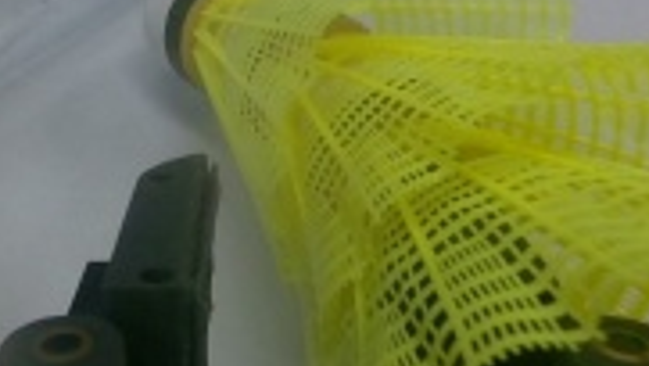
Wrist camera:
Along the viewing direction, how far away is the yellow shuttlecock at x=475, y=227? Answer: 8.7 centimetres
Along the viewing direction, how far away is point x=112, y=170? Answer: 15.5 centimetres
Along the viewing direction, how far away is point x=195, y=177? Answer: 9.4 centimetres
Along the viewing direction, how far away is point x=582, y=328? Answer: 7.5 centimetres
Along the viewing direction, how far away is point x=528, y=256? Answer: 8.4 centimetres
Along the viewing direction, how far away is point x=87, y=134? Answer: 16.1 centimetres
